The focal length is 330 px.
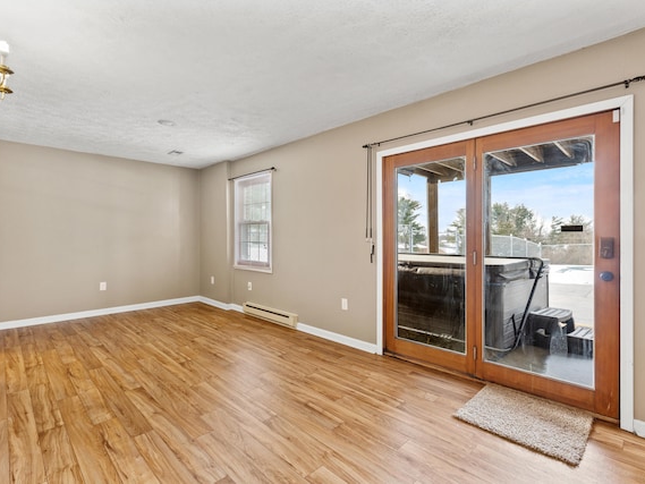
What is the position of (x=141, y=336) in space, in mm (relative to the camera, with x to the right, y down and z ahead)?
(-2208, 1144, 3998)

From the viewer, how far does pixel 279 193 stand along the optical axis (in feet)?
15.1

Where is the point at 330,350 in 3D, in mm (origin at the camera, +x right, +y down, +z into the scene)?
(83, 1161, 3547)

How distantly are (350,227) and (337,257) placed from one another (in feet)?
1.34

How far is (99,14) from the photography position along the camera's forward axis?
1863mm

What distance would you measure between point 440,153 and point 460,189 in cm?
38

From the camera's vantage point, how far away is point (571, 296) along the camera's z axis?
7.84 feet

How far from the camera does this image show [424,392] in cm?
260

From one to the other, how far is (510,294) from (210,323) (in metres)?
3.67

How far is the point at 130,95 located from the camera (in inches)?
115

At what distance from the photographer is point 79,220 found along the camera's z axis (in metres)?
4.81

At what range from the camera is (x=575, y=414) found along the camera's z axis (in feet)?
7.38

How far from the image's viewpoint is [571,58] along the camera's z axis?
2324mm

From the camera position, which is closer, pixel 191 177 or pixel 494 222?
pixel 494 222

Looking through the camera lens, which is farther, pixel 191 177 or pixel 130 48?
pixel 191 177

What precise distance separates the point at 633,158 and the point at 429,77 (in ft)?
4.75

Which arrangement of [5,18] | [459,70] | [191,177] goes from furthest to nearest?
[191,177]
[459,70]
[5,18]

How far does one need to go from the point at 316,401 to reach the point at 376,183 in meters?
2.15

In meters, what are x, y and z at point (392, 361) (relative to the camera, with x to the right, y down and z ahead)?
(0.68, 1.16, 3.26)

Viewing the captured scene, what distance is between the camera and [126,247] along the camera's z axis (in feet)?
17.3

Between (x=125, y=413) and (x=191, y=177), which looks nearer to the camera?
(x=125, y=413)

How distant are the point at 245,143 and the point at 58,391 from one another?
328 cm

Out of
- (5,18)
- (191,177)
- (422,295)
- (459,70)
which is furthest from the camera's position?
(191,177)
